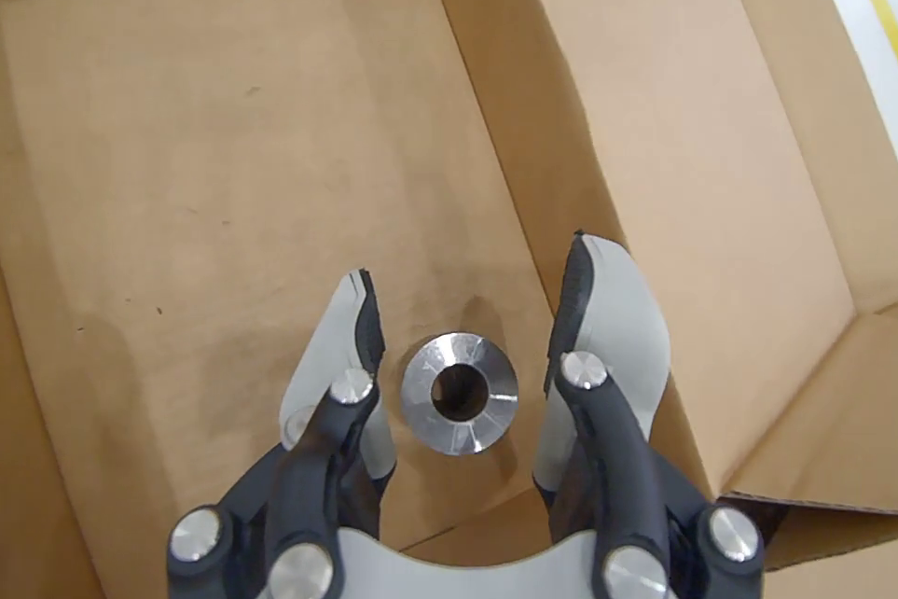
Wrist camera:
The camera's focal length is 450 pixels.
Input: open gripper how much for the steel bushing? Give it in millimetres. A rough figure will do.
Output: 37
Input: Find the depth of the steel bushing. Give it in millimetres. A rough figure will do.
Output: 139
